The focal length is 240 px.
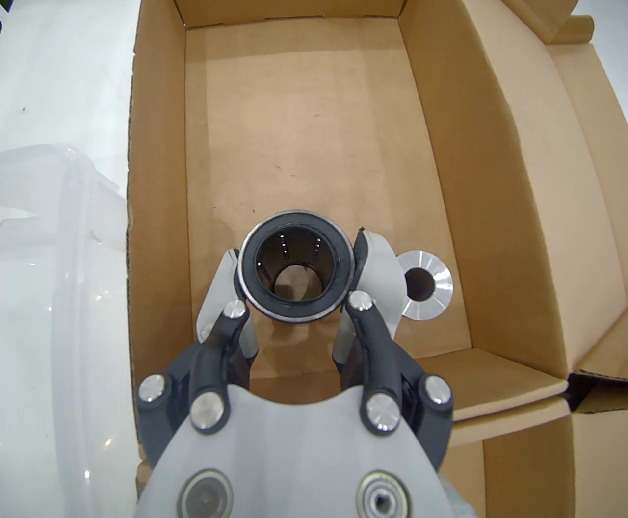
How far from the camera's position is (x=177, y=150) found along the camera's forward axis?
6.70 inches

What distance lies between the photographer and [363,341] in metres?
0.077

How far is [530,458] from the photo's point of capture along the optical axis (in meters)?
0.122

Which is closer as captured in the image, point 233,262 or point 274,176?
point 233,262

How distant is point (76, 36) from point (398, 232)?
36.2cm

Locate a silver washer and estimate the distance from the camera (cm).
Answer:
[424,284], 12.8 cm

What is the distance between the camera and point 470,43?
0.467ft

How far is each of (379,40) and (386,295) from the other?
0.794 ft

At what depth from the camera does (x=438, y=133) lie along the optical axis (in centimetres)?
18.2

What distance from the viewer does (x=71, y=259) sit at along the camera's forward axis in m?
0.173

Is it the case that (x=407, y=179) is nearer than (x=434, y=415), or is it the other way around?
(x=434, y=415)

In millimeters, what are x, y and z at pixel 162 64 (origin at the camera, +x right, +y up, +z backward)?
(-100, 130, -156)

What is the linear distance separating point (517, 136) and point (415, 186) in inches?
2.82

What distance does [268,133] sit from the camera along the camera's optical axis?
189 millimetres

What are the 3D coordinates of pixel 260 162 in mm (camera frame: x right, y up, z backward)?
(-36, 68, -185)

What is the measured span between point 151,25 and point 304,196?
15.3 cm

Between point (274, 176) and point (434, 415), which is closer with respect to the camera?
point (434, 415)

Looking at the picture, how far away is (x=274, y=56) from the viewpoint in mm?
200
